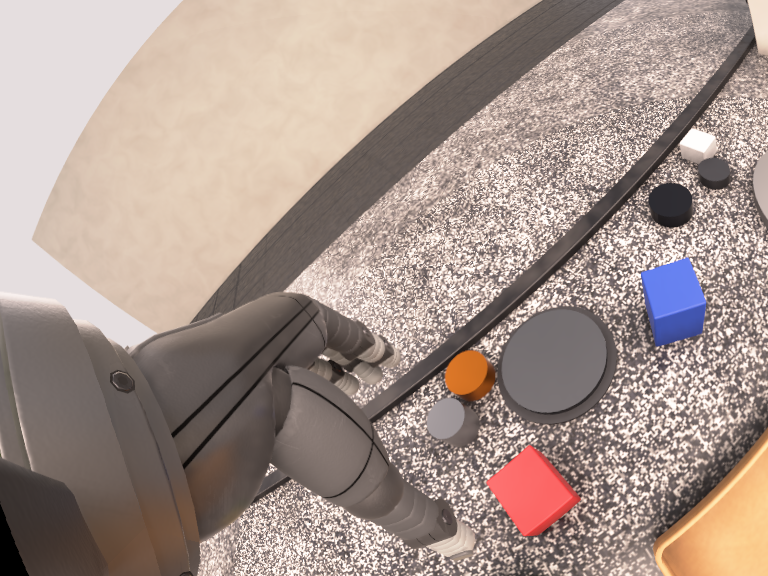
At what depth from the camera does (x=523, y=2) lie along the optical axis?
3.904m

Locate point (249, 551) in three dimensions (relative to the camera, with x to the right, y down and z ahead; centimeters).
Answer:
(-21.3, 41.7, 42.2)

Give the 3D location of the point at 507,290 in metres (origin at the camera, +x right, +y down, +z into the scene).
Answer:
(0.147, 0.003, 0.405)

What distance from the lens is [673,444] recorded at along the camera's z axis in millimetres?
200

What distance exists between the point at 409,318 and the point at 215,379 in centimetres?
45.8

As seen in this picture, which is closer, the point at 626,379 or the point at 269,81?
the point at 626,379

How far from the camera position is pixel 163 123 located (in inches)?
144.47

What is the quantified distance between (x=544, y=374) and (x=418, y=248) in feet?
1.101

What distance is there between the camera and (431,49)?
410.9 cm

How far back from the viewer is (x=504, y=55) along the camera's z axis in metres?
3.303

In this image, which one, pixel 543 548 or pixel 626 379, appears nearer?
pixel 543 548

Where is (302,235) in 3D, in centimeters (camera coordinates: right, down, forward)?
(-89.8, -57.8, 379.4)

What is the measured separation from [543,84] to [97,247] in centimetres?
591.4

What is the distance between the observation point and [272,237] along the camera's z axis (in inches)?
180.68

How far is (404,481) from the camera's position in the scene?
0.091 metres

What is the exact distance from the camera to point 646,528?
0.176 metres

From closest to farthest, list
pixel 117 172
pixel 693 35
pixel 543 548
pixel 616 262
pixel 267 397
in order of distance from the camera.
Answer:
pixel 267 397
pixel 543 548
pixel 616 262
pixel 693 35
pixel 117 172

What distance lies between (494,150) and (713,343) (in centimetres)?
51.7

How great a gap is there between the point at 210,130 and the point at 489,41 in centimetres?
401.4

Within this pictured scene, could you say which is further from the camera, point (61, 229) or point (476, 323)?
point (61, 229)

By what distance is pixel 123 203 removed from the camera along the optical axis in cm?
400.3

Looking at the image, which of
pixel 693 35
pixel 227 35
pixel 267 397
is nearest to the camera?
pixel 267 397

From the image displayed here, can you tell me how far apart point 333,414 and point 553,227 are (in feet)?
1.422
